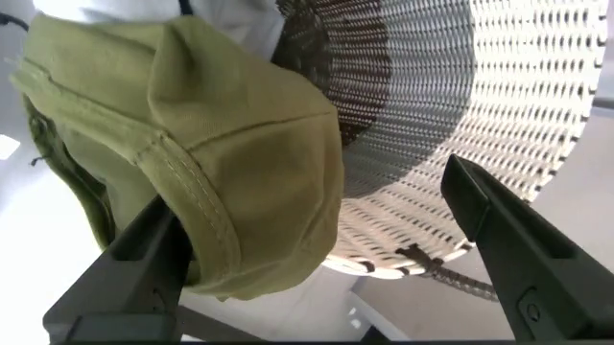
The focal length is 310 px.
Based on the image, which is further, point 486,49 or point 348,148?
point 348,148

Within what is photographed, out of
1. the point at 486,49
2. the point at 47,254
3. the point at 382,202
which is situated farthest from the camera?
the point at 47,254

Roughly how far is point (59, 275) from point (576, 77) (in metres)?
0.798

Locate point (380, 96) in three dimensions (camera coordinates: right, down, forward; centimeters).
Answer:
(14.3, -14.4, 58.4)

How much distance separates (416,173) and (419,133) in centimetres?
10.5

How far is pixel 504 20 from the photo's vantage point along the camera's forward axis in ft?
1.270

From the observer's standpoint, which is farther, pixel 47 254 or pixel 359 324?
pixel 359 324

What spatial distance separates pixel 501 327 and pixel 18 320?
0.916m

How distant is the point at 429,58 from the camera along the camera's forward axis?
494 millimetres

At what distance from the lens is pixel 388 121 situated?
0.558 meters

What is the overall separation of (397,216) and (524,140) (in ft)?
0.724

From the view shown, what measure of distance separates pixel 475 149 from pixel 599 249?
1.627 feet

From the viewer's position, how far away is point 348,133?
1.900 feet

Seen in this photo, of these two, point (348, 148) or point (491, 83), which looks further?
point (348, 148)

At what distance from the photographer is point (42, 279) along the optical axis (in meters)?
0.489

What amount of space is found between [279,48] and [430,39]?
25.5 cm

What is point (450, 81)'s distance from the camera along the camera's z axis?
49.0cm

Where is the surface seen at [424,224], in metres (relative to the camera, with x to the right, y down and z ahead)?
(0.122, 0.053, 0.314)

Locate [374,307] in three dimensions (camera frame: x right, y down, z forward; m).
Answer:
(0.196, 0.374, 0.861)

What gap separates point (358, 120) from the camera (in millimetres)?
591

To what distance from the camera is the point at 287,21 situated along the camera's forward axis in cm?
54.7

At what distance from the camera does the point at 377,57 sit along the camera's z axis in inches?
22.00

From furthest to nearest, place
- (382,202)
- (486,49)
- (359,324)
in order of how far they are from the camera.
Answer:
(359,324) → (486,49) → (382,202)
